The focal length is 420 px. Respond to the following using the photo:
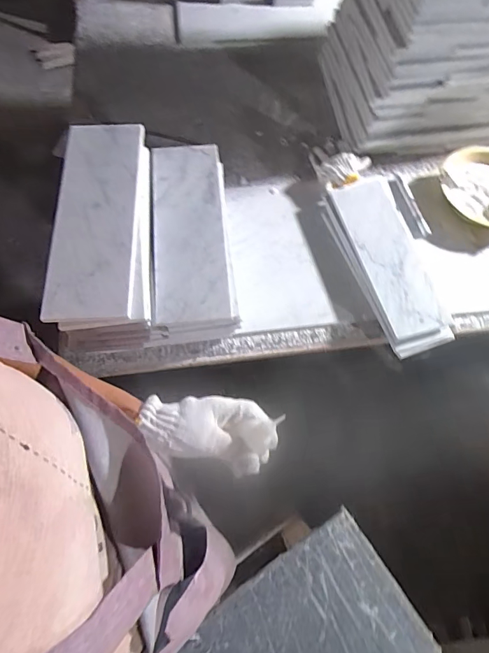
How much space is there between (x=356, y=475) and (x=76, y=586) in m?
1.596

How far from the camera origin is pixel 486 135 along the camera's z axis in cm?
87.1

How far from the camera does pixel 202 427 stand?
0.441 m

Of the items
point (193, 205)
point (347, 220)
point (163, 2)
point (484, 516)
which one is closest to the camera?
point (193, 205)

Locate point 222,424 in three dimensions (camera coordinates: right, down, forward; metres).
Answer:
(-0.024, 0.106, 0.454)

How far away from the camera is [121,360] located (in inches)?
27.66

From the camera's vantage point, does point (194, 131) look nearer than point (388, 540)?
Yes

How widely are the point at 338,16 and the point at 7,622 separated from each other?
43.89 inches

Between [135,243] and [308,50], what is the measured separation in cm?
78.5

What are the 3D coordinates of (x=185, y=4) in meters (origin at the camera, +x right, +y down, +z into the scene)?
(-0.154, -0.841, 1.087)

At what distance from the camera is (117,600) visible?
0.876ft

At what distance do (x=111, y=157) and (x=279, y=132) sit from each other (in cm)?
45.1

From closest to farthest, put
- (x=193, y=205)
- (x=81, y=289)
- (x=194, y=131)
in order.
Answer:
(x=81, y=289) < (x=193, y=205) < (x=194, y=131)

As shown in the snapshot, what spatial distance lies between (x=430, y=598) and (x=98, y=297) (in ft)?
4.890

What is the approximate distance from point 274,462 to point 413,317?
1197mm

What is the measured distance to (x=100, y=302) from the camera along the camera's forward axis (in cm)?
50.7

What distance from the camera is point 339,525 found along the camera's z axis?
2.429ft

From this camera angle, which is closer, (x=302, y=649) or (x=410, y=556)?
(x=302, y=649)

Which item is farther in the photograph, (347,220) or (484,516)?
(484,516)

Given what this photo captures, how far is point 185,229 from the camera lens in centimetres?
62.4

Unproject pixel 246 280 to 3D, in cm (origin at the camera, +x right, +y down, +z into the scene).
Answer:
(0.3, -8.3, 75.6)

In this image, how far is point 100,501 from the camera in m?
0.342

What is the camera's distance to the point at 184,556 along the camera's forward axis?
478 mm
